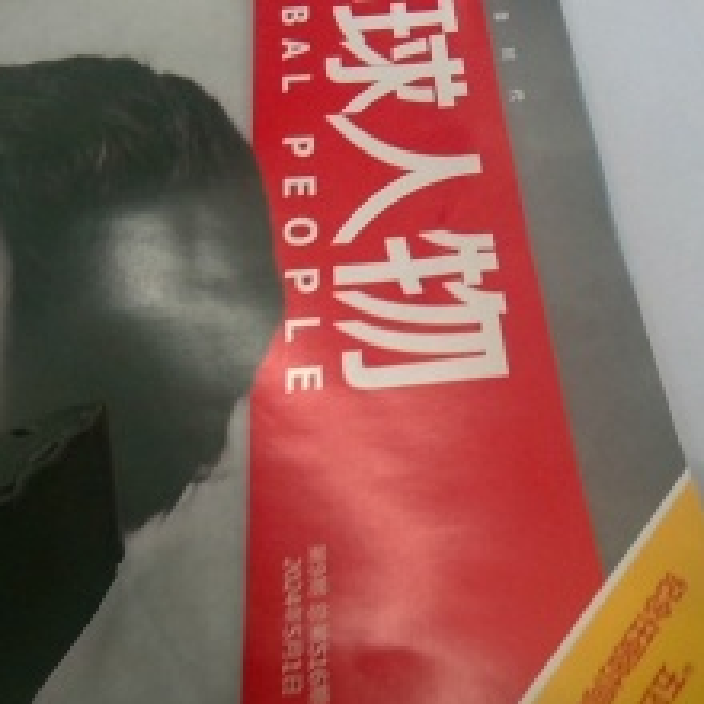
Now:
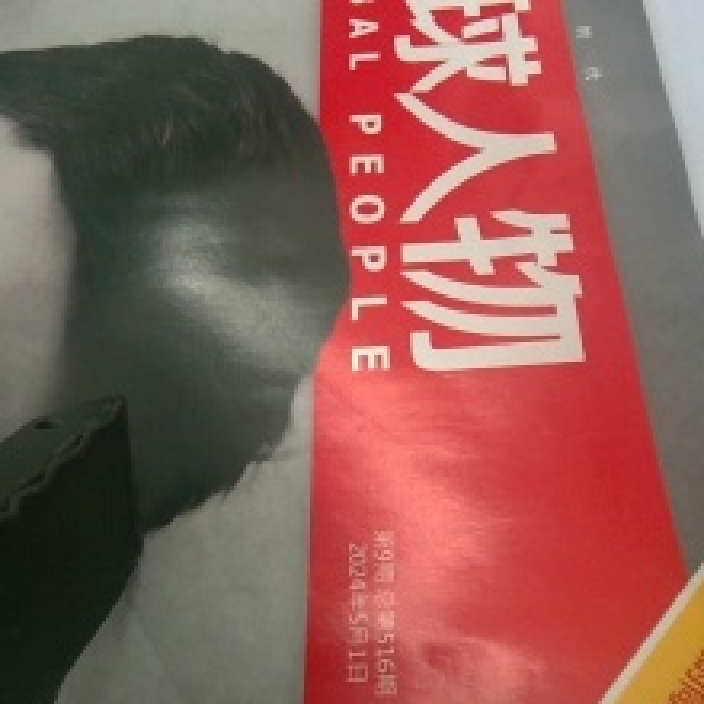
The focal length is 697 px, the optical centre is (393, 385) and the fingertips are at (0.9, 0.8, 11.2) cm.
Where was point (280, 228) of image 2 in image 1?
[215, 252]
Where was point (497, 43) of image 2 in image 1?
[425, 64]
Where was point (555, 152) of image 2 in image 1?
[481, 172]
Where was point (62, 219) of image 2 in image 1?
out of view
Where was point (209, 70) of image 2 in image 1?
[142, 91]
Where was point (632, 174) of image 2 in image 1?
[554, 193]
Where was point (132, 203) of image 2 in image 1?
[68, 228]
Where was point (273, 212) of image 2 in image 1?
[208, 236]
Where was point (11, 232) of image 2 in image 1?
out of view
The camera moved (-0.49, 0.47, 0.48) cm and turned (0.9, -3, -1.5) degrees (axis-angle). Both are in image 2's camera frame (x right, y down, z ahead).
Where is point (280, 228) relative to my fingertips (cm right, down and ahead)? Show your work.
In image 1: (215, 252)
Lens distortion: small
Without the rotation = (215, 252) rotated by (-0.9, 3, 1.5) degrees = (257, 261)
Shift in y = 261 - 228 = 33 px
Pixels from centre = 261 - 385 = -124 px
Depth = (focal length · move down - pixels from centre · move ahead) / shift = (697 · 0.47 - (-124) · 0.48) / 33 = (327.59 - (-59.52)) / 33 = 387.11 / 33 = 11.7 cm
Right of the camera = (x - centre x) · depth / focal length = (280 - 393) · 11.7 / 697 = -1.9 cm
Down from the camera = (y - centre y) · depth / focal length = (228 - 385) · 11.7 / 697 = -2.6 cm
Offset = (right, down, depth) - fingertips = (-1.9, -2.6, 11.7) - (0.9, 0.8, 11.2) = (-2.8, -3.4, 0.5) cm
Is that point where the fingertips would close? no
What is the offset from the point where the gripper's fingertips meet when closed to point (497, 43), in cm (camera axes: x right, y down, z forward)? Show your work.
In image 1: (425, 64)
Lens distortion: small
Without the rotation = (425, 64) rotated by (-0.9, 3, 1.5) degrees = (470, 77)
Shift in y = 77 - 43 = 34 px
Pixels from centre = 77 - 385 = -308 px
Depth = (focal length · move down - pixels from centre · move ahead) / shift = (697 · 0.47 - (-308) · 0.48) / 34 = (327.59 - (-147.84)) / 34 = 475.43 / 34 = 14.0 cm
Right of the camera = (x - centre x) · depth / focal length = (497 - 393) · 14.0 / 697 = 2.1 cm
Down from the camera = (y - centre y) · depth / focal length = (43 - 385) · 14.0 / 697 = -6.9 cm
Offset = (right, down, depth) - fingertips = (2.1, -6.9, 14.0) - (0.9, 0.8, 11.2) = (1.2, -7.7, 2.8) cm
Is that point where the fingertips would close? no
